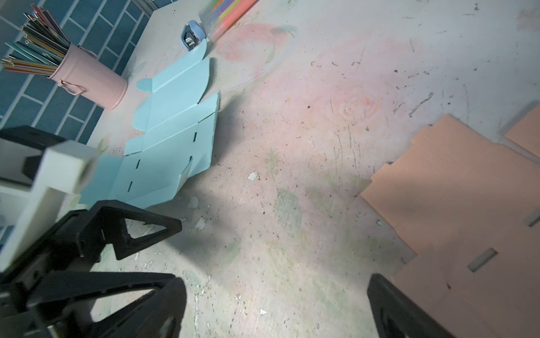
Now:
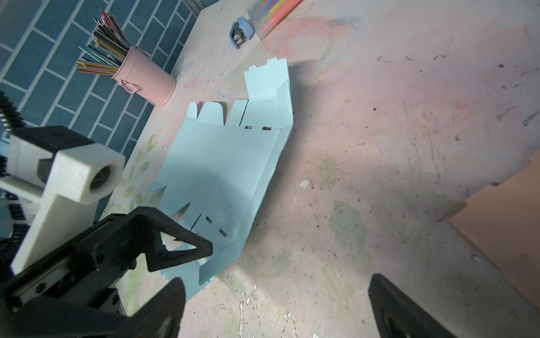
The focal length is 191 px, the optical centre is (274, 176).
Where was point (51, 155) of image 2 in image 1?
moved
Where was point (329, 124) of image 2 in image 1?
[273, 121]
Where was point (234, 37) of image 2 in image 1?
[186, 40]
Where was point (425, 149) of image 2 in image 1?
[345, 139]
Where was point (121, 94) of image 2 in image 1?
[63, 96]
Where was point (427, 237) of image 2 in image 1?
[347, 210]
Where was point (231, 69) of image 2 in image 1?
[184, 71]
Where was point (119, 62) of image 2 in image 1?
[58, 62]
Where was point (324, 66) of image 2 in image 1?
[268, 69]
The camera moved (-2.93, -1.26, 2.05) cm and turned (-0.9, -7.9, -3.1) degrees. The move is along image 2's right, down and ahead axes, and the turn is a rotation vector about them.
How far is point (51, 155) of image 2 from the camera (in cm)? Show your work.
In image 1: it moved, so can't triangulate
Depth by eye: about 11.1 cm
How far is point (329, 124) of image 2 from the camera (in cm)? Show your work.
In image 1: (273, 121)
Lens distortion: small
Without the rotation = (273, 121) rotated by (0.9, 7.9, 3.1) degrees = (303, 118)
Disparity in x = 303 - 329 = -26 px
Pixels from centre = 303 - 274 = 29 px
Depth = (focal length * move right - pixels from centre * move ahead) / disparity = (191 * (-2.93) - 29 * 2.05) / (-26) = (-559.63 - 59.45) / (-26) = -619.08 / (-26) = 23.8 cm
